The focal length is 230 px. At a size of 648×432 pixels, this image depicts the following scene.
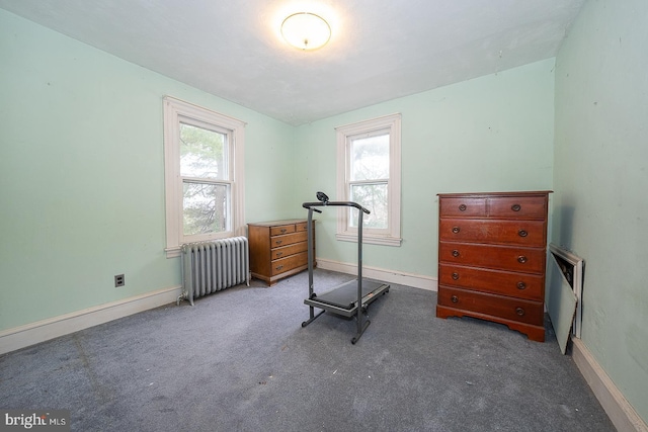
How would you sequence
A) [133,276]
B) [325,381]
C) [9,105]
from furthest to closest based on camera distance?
[133,276], [9,105], [325,381]

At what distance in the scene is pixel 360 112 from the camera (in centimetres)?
350

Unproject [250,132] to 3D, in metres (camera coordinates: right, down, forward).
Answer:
(-1.14, -1.30, 3.54)

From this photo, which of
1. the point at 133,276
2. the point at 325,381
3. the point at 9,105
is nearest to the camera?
the point at 325,381

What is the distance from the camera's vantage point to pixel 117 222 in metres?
2.29

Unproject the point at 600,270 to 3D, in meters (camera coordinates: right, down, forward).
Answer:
(1.71, 0.34, 1.41)

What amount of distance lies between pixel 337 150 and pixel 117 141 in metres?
2.72

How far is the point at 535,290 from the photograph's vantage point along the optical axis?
1.84 metres

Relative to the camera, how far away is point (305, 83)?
2.77m

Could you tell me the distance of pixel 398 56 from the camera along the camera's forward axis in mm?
2262

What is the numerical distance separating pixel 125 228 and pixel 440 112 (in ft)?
12.6

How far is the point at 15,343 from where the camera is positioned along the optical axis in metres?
1.78

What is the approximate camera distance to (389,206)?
329cm

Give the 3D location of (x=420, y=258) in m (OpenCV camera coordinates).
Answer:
(1.30, 0.57, 3.05)

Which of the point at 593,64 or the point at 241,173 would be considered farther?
the point at 241,173

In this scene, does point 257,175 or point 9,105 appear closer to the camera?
point 9,105

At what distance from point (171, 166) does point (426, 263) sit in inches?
133

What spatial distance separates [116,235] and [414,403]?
291cm

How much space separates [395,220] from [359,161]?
43.5 inches

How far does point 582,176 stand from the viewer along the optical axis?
1.67 meters

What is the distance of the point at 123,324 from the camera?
7.12ft

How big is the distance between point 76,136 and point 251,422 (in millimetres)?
2714

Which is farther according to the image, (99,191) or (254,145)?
(254,145)
